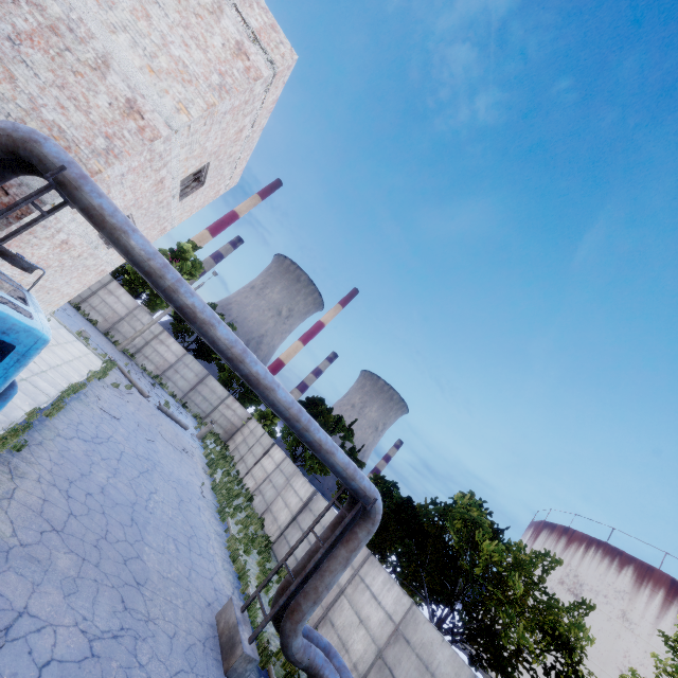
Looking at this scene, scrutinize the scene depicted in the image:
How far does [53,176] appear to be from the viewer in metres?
5.96

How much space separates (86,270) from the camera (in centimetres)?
1417

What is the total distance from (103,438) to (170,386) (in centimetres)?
2041

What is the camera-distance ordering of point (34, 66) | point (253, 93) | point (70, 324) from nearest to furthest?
point (34, 66)
point (253, 93)
point (70, 324)

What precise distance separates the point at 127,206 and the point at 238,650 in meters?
12.9

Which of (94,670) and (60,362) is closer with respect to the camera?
(94,670)

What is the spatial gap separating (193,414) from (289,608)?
86.5 feet

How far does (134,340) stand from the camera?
28750 millimetres

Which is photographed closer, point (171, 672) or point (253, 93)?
point (171, 672)

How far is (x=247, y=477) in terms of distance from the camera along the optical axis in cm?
2606

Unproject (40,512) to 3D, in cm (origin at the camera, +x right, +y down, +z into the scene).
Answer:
(-632, 367, 718)

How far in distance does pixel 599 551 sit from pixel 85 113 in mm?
85457

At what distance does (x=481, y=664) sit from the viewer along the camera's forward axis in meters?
12.7

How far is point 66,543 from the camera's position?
7047 millimetres

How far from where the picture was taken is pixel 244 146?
14297mm

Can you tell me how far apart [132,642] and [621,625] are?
75636 millimetres

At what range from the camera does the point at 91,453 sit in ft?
35.8

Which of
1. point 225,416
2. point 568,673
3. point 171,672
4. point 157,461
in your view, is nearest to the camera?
point 171,672

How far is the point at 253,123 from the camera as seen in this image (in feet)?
41.3

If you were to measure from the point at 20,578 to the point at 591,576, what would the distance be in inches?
3169

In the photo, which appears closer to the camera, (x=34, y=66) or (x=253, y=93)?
(x=34, y=66)

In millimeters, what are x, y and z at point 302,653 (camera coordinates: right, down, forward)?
(-945, 8122, 8766)

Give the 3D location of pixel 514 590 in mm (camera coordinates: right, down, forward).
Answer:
(6513, 9347, 12594)
